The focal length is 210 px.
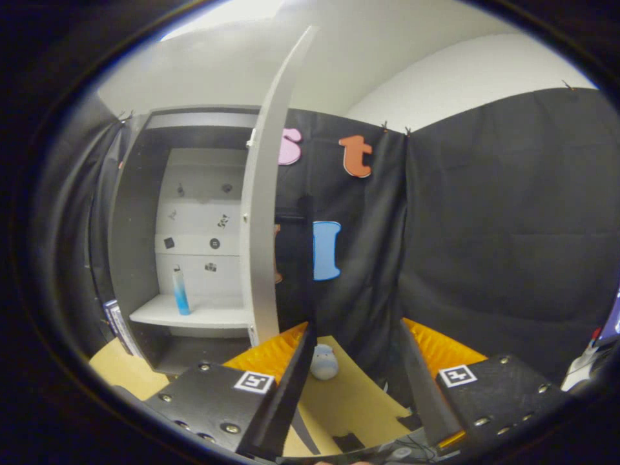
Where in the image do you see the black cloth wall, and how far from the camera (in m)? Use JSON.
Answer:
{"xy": [516, 225], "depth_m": 0.479}

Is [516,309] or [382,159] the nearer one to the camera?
[516,309]

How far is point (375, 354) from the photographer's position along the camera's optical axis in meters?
1.057

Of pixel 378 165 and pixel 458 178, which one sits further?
pixel 378 165

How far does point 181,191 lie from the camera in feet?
2.222

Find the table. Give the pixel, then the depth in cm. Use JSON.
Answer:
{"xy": [349, 394], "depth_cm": 45.2}

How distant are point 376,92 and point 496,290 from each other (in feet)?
7.016

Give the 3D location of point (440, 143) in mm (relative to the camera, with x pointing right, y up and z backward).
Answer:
(638, 542, -844)

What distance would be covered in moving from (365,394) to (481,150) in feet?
3.807

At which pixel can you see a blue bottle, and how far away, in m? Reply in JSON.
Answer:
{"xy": [179, 292], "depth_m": 0.462}

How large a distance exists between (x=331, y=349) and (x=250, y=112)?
93.0 cm

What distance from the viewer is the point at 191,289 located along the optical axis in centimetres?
65.4

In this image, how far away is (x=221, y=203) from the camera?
28.96 inches

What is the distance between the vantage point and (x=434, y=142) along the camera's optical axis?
2.903 feet

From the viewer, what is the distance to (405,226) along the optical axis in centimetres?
104.9

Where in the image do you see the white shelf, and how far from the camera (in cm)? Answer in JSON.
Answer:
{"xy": [193, 314], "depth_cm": 46.3}

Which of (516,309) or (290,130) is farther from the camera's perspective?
(290,130)

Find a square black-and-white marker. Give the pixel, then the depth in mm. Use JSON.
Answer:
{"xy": [255, 381], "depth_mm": 66}

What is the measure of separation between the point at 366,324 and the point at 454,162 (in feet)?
3.496

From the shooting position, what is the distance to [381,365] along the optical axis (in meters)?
1.064

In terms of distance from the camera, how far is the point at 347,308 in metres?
1.018

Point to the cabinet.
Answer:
(128, 245)

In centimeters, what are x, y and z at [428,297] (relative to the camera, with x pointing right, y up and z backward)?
(53.5, -34.7, -82.1)
